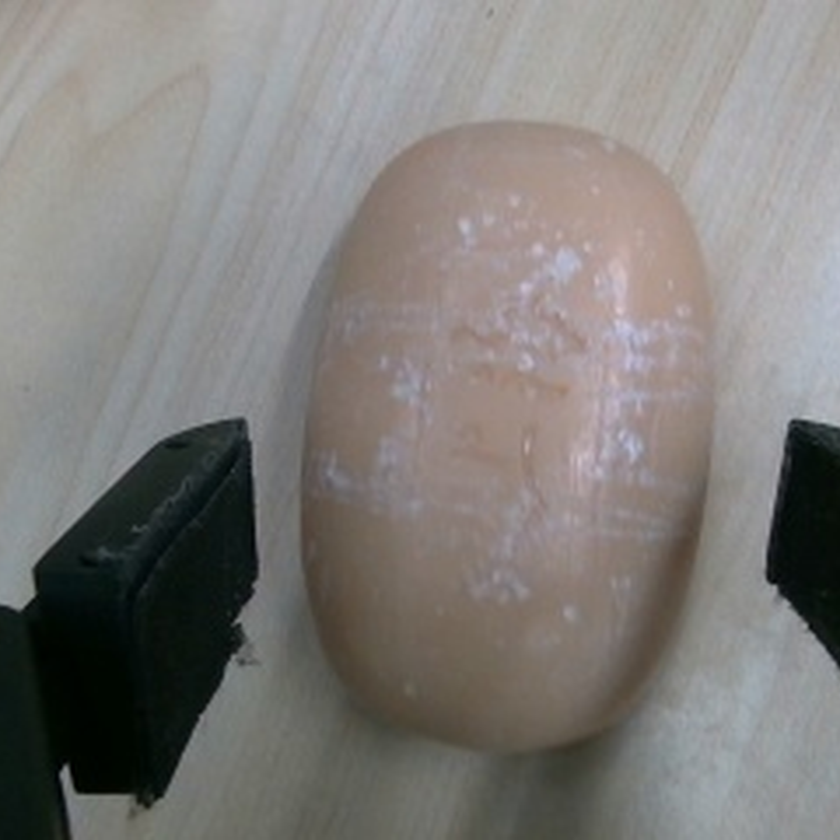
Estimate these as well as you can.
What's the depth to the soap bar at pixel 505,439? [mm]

around 99 mm

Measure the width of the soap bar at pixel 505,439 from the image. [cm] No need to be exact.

around 6 cm

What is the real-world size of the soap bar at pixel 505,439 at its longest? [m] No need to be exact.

around 0.09 m

